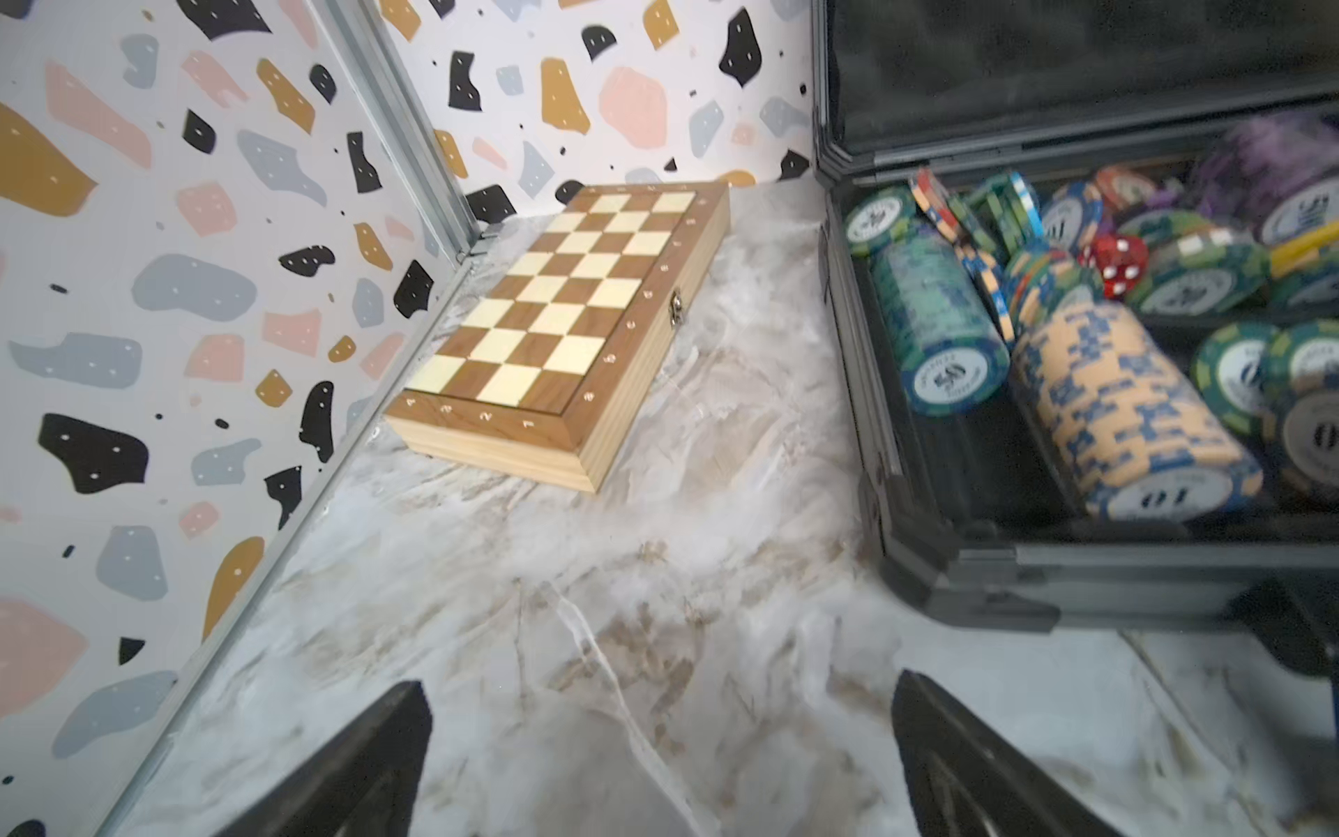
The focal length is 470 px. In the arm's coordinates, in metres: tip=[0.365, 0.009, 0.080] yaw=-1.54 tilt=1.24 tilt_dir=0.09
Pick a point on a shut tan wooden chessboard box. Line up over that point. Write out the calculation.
Shut tan wooden chessboard box: at (572, 319)
Where the gripper would land: (701, 776)
Gap right in the image ≈ -0.056 m
Gap up in the image ≈ 0.197 m
Image right, in the arm's axes = (cos(yaw), sin(yaw)) = (cos(-1.54), sin(-1.54)) = (0.031, -1.000)
Image up, in the arm's axes = (-sin(yaw), cos(yaw)) = (1.000, 0.031)
Move = gap right × image right + gap up × image up = -0.056 × (0.031, -1.000) + 0.197 × (1.000, 0.031) = (0.195, 0.062) m
Goal = tip + move = (0.365, 0.009) + (0.195, 0.062) = (0.560, 0.071) m
Distance to move = √(0.195² + 0.062²) = 0.205 m
Lined up to begin with (within 0.02 m)? 0.205 ≥ 0.02, so no
